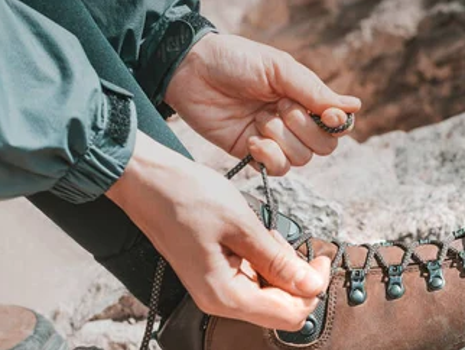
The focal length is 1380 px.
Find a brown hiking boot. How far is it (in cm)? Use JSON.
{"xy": [380, 339], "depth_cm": 97.2}
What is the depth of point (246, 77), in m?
1.026
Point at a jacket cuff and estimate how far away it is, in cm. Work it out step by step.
Location: (103, 149)
Endpoints: (77, 201), (129, 93)
Apparent size = sqrt((129 - 77)^2 + (201 - 93)^2) = 120 px
Physical size: about 7.3 cm
Distance = focal length * physical size / apparent size = 1380 * 7.3 / 120 = 84.0 cm
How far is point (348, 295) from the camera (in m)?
0.986
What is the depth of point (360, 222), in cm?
129.0
